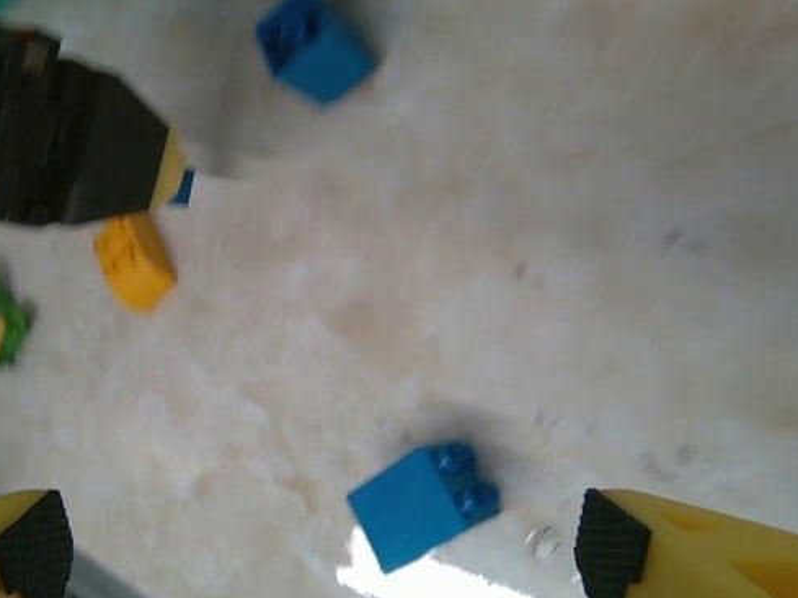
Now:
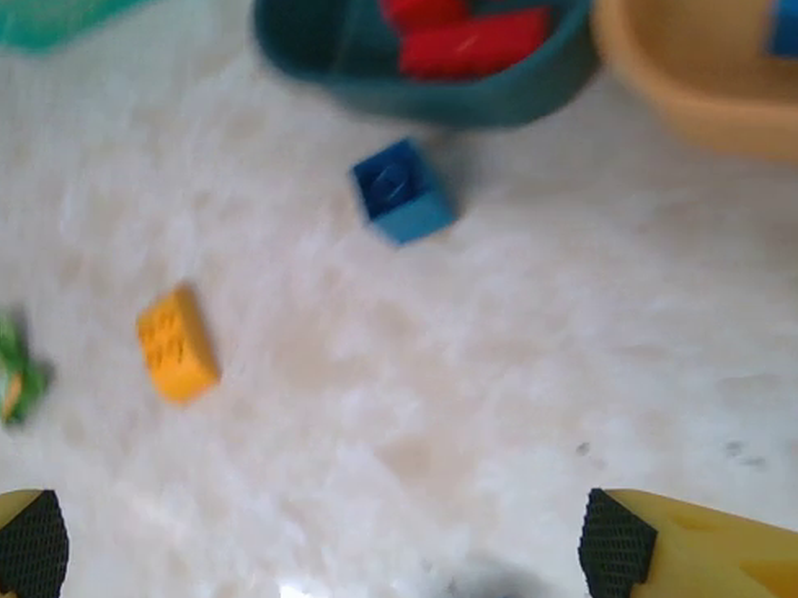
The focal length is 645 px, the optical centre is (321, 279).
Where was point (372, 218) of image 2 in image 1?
[277, 70]
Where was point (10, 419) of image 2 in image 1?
[2, 361]
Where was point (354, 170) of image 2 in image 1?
[259, 29]
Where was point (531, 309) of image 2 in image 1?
[456, 141]
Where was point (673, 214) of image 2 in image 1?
[588, 7]
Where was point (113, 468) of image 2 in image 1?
[93, 387]
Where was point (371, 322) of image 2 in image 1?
[306, 192]
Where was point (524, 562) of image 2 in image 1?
[473, 399]
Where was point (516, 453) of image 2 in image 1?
[455, 290]
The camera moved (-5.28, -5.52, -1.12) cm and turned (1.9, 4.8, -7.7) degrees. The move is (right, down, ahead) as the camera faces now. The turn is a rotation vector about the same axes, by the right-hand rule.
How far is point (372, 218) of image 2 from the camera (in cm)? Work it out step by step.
Same point in image 1: (277, 70)
Lens distortion: small
With the camera's turn undone = (277, 70) rotated by (-1.9, -4.8, 7.7) degrees = (250, 84)
Disparity in y = 84 - 218 = -134 px
Pixels from centre = 84 - 279 = -195 px
Depth = (focal length * move down - pixels from centre * move ahead) / disparity = (645 * (-5.52) - (-195) * (-1.12)) / (-134) = (-3560.4 - 218.4) / (-134) = -3778.8 / (-134) = 28.2 cm
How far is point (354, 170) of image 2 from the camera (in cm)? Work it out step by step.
Same point in image 1: (259, 29)
Lens distortion: small
With the camera's turn undone = (259, 29) rotated by (-1.9, -4.8, 7.7) degrees = (238, 41)
Disparity in y = 41 - 170 = -129 px
Pixels from centre = 41 - 279 = -238 px
Depth = (focal length * move down - pixels from centre * move ahead) / disparity = (645 * (-5.52) - (-238) * (-1.12)) / (-129) = (-3560.4 - 266.56) / (-129) = -3826.96 / (-129) = 29.7 cm
